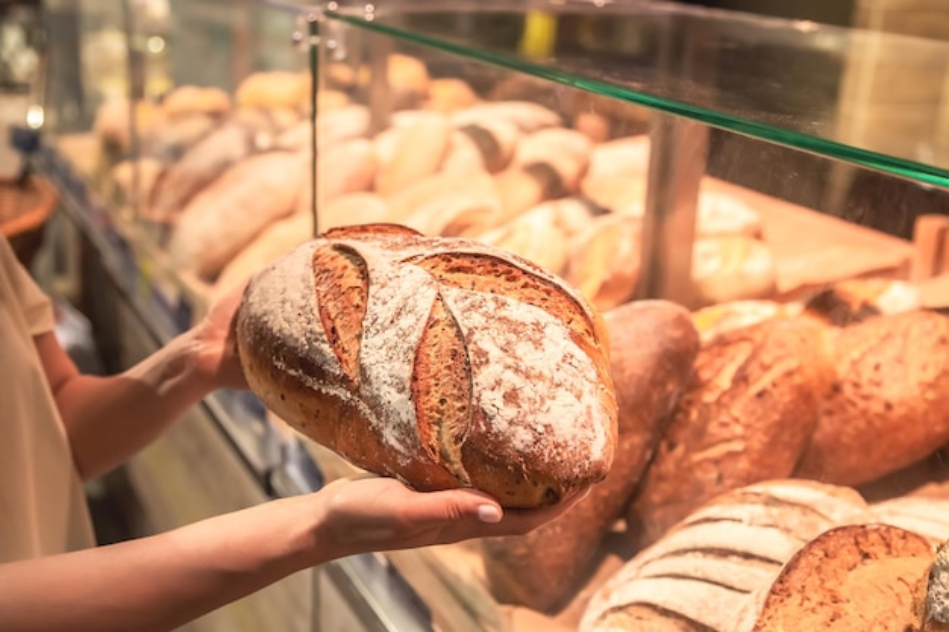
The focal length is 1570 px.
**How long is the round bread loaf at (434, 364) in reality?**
close to 25.0 centimetres

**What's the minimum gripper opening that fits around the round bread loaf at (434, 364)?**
I'd say 15.8 centimetres.

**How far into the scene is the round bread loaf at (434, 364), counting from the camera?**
It's 98.4 centimetres away.

